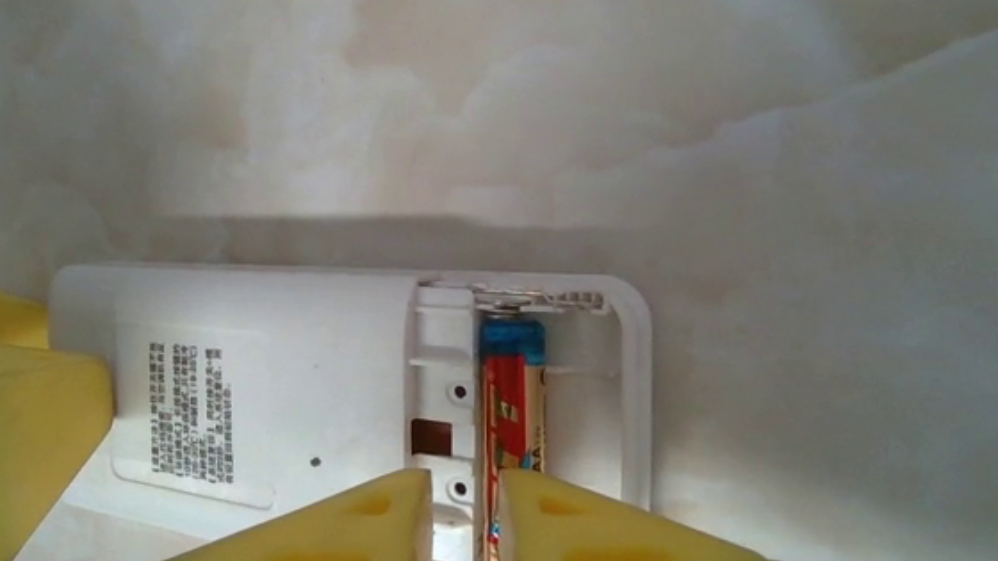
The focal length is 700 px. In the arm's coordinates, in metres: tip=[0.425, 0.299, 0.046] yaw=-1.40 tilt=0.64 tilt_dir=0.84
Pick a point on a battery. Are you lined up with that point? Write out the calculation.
Battery: pixel (510, 435)
Where the gripper would land if lowered vertically: (516, 467)
Offset right in the picture ~ 0.000 m
Offset up in the picture ~ 0.005 m
Picture right, in the arm's axes = (cos(yaw), sin(yaw)) = (cos(-1.40), sin(-1.40)) = (0.170, -0.985)
Picture up, in the arm's axes = (-sin(yaw), cos(yaw)) = (0.985, 0.170)
Move = offset right * picture right + offset up * picture up = 0.000 * (0.170, -0.985) + 0.005 * (0.985, 0.170) = (0.005, 0.001) m
New position = tip + move = (0.425, 0.299) + (0.005, 0.001) = (0.430, 0.300) m
Length of the move = sqrt(0.005**2 + 0.001**2) = 0.005 m
Lined up (within 0.02 m)? 0.005 < 0.02, so yes
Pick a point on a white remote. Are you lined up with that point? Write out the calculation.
White remote: pixel (303, 374)
Where the gripper would land if lowered vertically: (516, 467)
Offset right in the picture ~ -0.036 m
Offset up in the picture ~ 0.013 m
Picture right, in the arm's axes = (cos(yaw), sin(yaw)) = (cos(-1.40), sin(-1.40)) = (0.170, -0.985)
Picture up, in the arm's axes = (-sin(yaw), cos(yaw)) = (0.985, 0.170)
Move = offset right * picture right + offset up * picture up = -0.036 * (0.170, -0.985) + 0.013 * (0.985, 0.170) = (0.007, 0.038) m
New position = tip + move = (0.425, 0.299) + (0.007, 0.038) = (0.432, 0.337) m
Length of the move = sqrt(0.007**2 + 0.038**2) = 0.039 m
Lined up (within 0.02 m)? 0.039 >= 0.02, so no
